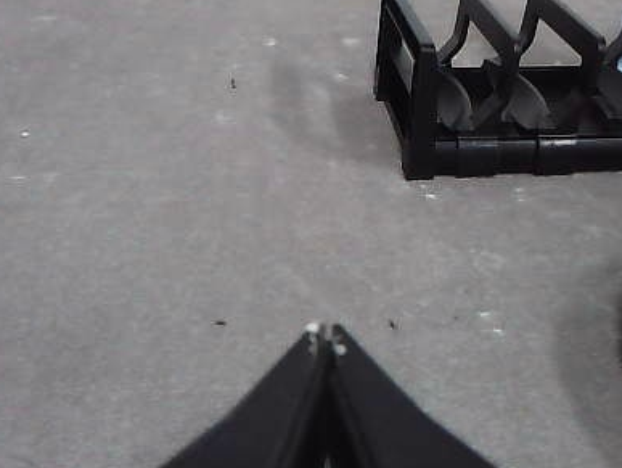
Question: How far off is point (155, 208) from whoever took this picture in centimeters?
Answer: 37.5 cm

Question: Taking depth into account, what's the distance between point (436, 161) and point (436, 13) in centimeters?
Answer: 28.4 cm

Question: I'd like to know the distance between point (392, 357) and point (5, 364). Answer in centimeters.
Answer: 15.0 cm

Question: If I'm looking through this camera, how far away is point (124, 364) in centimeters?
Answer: 28.7 cm

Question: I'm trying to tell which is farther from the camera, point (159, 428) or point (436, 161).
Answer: Point (436, 161)

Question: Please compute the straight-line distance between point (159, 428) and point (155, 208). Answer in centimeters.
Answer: 14.1 cm

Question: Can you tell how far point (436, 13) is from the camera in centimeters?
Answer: 64.2 cm

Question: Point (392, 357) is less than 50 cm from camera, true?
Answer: Yes

